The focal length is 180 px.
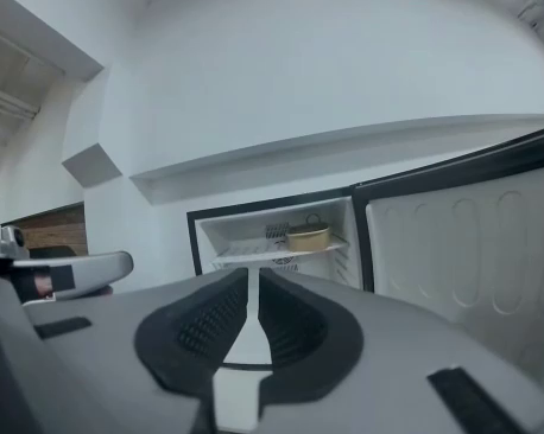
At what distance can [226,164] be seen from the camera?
85.0 cm

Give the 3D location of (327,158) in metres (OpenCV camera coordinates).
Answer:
(0.267, -0.274, 0.808)

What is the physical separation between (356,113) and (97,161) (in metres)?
1.234

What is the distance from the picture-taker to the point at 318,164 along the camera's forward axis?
814 millimetres

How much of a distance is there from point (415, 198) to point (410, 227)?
45 mm

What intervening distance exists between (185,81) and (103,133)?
0.483 m

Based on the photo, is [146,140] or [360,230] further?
[146,140]

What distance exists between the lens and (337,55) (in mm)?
609

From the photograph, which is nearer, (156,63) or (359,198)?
(359,198)

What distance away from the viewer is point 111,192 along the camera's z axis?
71.2 cm

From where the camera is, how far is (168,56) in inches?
26.50

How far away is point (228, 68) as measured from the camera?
0.655 meters

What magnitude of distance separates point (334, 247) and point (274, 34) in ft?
3.299

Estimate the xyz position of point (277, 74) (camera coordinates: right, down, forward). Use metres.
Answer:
(0.035, -0.628, 0.641)

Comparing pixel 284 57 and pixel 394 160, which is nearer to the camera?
pixel 284 57

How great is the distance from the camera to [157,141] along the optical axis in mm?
707

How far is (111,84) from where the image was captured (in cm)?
55.5

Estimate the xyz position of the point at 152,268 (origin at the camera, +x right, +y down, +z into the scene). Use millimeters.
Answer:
(-636, 301, 856)

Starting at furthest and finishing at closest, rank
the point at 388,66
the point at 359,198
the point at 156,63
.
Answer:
the point at 156,63, the point at 388,66, the point at 359,198

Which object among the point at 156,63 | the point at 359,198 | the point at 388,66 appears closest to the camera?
the point at 359,198

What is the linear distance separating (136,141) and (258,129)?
651 mm

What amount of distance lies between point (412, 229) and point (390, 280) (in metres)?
0.106

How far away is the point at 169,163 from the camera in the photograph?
708 mm
